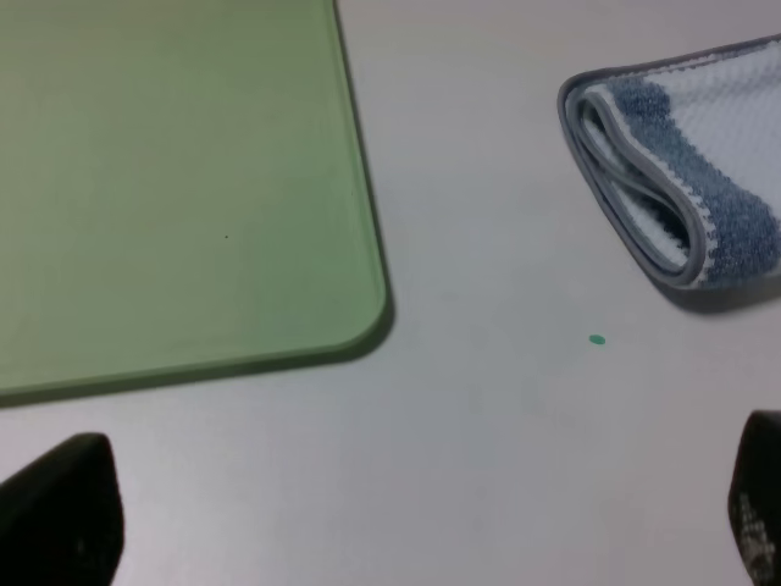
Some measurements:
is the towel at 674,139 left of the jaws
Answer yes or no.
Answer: no
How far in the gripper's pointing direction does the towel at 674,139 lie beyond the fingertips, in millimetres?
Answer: 332
